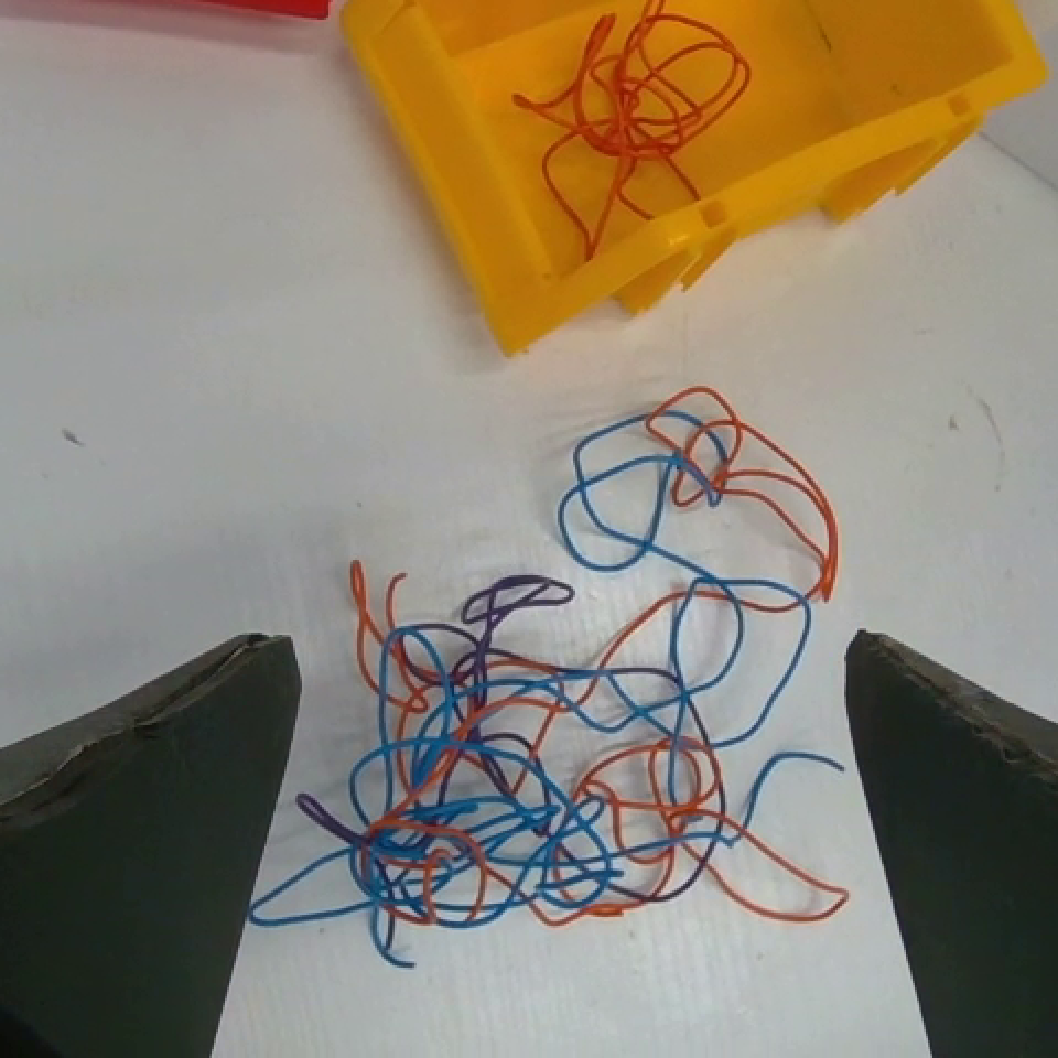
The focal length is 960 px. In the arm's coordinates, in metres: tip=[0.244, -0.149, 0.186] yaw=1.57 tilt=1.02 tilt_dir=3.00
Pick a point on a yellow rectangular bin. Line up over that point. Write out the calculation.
Yellow rectangular bin: at (884, 76)
Where the gripper would land: (463, 658)
Gap right in the picture ≈ 0.138 m
Gap up in the picture ≈ 0.199 m
Picture right, in the arm's axes = (cos(yaw), sin(yaw)) = (cos(1.57), sin(1.57)) = (0.001, 1.000)
Picture up, in the arm's axes = (-sin(yaw), cos(yaw)) = (-1.000, 0.001)
Move = gap right × picture right + gap up × picture up = 0.138 × (0.001, 1.000) + 0.199 × (-1.000, 0.001) = (-0.199, 0.138) m
New position = tip + move = (0.244, -0.149) + (-0.199, 0.138) = (0.045, -0.011) m
Length of the move = √((-0.199)² + 0.138²) = 0.242 m
Lined up to begin with (within 0.02 m)? 0.242 ≥ 0.02, so no
